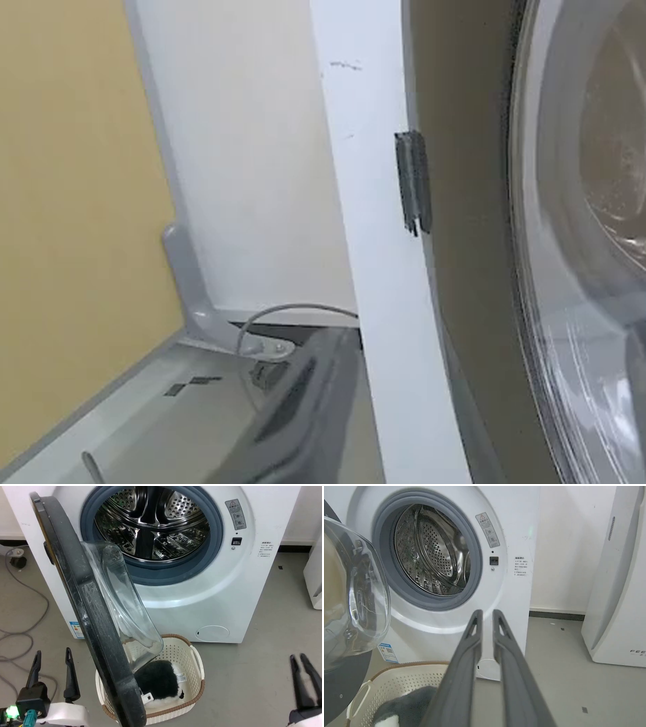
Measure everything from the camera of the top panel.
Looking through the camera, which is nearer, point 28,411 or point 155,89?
point 28,411

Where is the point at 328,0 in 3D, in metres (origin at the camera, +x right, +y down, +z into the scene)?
(0.004, -0.139, 0.419)

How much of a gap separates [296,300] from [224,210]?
0.182 m

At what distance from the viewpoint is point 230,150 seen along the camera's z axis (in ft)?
3.669

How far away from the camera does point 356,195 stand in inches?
18.00

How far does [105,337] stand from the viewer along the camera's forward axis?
3.458ft

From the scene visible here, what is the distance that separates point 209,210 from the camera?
3.878ft

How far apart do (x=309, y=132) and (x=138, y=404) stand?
0.496m

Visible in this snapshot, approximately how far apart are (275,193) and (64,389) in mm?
400

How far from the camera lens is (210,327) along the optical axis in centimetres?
118.8

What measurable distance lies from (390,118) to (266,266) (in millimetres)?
777

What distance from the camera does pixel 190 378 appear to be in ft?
3.939

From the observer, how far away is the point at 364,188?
1.483ft

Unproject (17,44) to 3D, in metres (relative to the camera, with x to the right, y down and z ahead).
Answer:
(-0.349, -0.229, 0.924)

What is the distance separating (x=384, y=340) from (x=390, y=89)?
0.177 meters

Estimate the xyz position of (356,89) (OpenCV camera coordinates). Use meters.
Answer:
(0.021, -0.092, 0.431)

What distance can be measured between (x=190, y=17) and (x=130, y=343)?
478 millimetres

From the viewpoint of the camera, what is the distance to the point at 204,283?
121.1 centimetres

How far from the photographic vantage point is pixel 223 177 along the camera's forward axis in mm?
1143
